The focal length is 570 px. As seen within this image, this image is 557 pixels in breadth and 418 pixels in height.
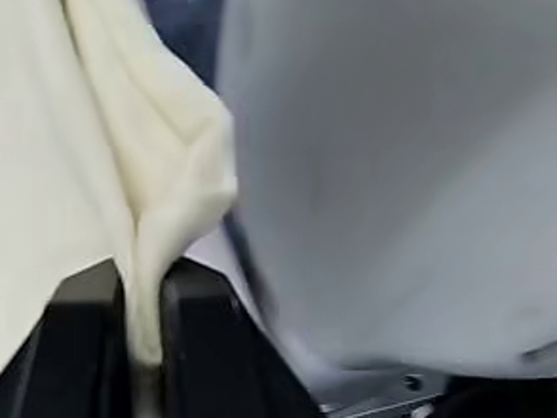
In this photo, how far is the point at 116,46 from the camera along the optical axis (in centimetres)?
10.7

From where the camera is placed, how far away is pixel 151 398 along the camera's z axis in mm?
77

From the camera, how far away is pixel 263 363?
2.58 inches

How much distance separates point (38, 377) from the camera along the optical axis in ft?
0.198

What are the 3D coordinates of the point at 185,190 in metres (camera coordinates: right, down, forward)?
(-0.014, -0.003, 0.087)

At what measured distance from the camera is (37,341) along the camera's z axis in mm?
65

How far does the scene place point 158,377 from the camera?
0.253 feet

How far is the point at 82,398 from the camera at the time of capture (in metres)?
0.059

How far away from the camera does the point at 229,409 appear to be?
59 mm

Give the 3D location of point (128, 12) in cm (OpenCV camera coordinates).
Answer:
(-2.9, -3.8, 11.1)

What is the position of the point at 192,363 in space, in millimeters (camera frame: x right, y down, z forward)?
(-10, 18, 64)

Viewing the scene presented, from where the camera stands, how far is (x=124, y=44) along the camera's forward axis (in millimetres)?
106
